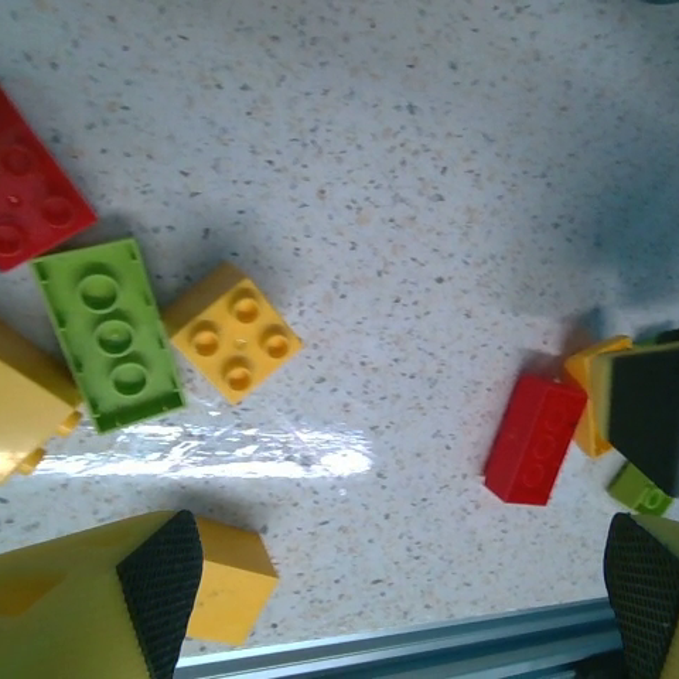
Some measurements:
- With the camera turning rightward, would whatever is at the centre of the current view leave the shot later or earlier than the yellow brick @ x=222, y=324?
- later
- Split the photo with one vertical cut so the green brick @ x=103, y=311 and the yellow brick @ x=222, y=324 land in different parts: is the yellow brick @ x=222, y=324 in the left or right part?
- right
